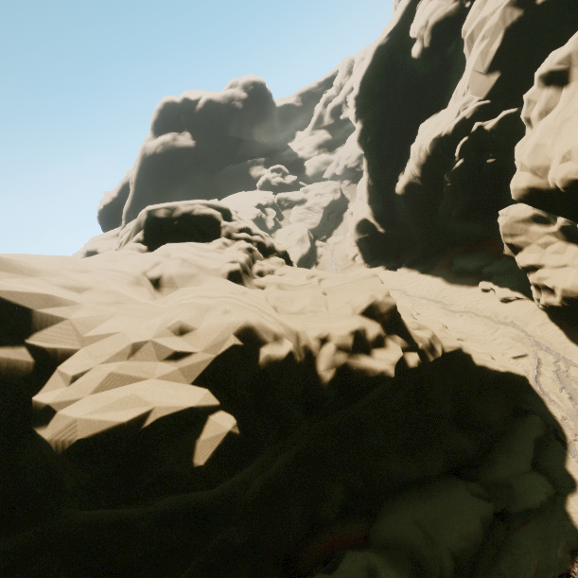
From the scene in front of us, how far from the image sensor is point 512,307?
1708cm

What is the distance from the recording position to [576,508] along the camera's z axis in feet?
27.1

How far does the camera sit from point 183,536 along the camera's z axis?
581 centimetres

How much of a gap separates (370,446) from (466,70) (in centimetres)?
2328

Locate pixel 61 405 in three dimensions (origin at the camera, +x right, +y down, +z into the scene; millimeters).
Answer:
(-3012, 1543, 4046)

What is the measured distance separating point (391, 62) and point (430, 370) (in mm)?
29411

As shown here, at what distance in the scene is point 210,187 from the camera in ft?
235

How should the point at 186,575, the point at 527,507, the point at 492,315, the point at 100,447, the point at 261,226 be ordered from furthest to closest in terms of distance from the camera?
1. the point at 261,226
2. the point at 492,315
3. the point at 527,507
4. the point at 186,575
5. the point at 100,447

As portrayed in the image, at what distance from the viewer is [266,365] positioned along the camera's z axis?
5.15m

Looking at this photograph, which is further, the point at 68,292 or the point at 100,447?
the point at 68,292

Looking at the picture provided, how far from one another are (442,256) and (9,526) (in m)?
29.6

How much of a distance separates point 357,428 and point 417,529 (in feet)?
9.64

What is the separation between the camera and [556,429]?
34.8ft

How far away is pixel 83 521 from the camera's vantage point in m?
4.95

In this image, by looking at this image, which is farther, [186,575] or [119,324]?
[186,575]

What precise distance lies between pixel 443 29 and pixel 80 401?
3038 centimetres

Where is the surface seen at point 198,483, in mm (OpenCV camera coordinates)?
(-1177, 2524, 3943)

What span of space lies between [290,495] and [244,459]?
5973mm

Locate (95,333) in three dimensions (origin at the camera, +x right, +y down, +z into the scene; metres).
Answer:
(-3.19, 0.73, 5.00)

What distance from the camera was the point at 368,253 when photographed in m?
37.2

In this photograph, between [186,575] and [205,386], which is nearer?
[205,386]

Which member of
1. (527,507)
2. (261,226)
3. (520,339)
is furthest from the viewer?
(261,226)

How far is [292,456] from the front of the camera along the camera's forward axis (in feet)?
29.4
